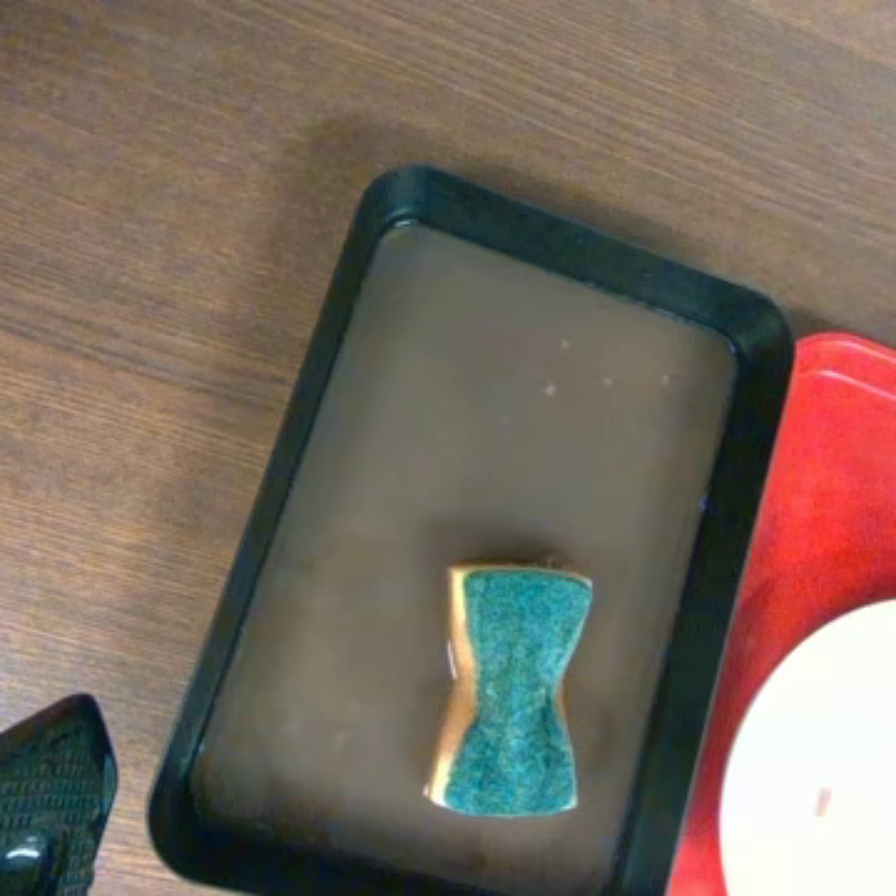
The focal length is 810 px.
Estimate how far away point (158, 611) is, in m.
0.309
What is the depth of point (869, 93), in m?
0.412
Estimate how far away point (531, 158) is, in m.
0.368
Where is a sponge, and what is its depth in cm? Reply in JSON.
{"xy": [521, 606], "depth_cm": 30.9}
